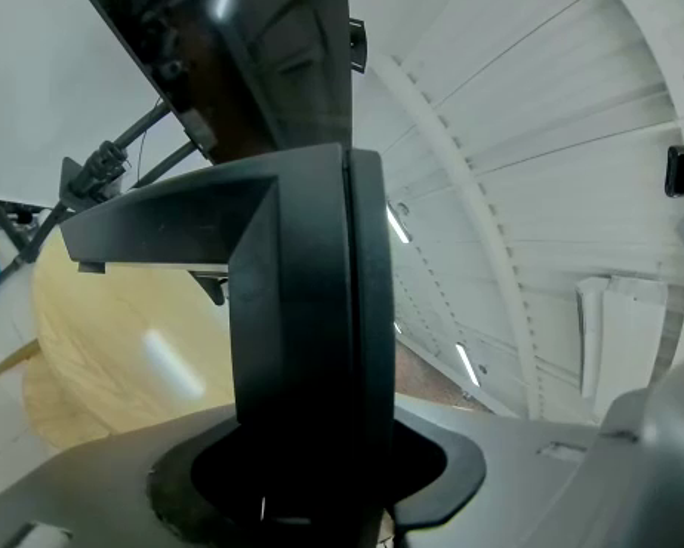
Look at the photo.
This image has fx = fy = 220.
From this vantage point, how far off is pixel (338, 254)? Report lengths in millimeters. 63 millimeters
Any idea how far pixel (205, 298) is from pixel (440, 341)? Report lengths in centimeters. 518.6 centimeters
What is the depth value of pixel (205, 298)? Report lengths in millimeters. 621 millimeters
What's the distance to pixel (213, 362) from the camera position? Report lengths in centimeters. 45.8 centimeters
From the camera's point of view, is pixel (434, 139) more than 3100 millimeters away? nope
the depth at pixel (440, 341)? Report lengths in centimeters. 483.5 centimeters
